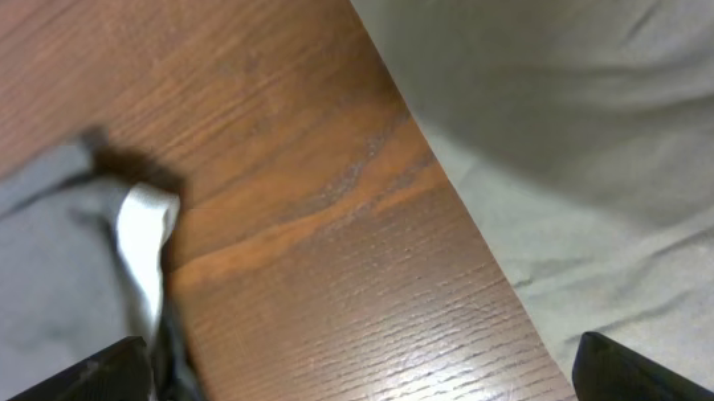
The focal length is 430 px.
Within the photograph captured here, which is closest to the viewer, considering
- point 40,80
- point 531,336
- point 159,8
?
point 531,336

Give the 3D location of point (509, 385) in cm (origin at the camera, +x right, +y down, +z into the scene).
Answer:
(6.9, 8.4, 19.0)

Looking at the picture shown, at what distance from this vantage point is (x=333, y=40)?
0.700ft

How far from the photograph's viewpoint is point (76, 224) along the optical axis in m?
0.266

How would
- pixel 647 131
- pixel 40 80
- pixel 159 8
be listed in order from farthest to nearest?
pixel 40 80 > pixel 159 8 > pixel 647 131

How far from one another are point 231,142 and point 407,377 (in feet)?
0.497

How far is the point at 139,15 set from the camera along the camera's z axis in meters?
0.249

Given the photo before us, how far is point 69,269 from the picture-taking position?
269 millimetres

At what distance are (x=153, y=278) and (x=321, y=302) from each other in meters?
0.104

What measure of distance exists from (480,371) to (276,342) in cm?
10.5

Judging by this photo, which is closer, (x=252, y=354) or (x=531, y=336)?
(x=531, y=336)

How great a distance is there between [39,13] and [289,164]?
199 millimetres

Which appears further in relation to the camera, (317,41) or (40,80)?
(40,80)

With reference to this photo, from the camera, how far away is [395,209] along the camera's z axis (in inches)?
8.09

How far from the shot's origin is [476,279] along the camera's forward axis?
0.194 m

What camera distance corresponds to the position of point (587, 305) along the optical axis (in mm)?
171

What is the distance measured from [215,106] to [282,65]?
4.5cm

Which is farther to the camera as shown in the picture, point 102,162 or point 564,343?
point 102,162

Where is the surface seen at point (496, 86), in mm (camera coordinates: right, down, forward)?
(58, -48, 181)

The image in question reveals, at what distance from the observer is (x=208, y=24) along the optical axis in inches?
9.25

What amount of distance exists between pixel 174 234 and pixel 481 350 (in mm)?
176

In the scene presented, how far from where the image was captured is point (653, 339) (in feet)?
0.540

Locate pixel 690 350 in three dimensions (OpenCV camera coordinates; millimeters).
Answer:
(128, 57, 161)
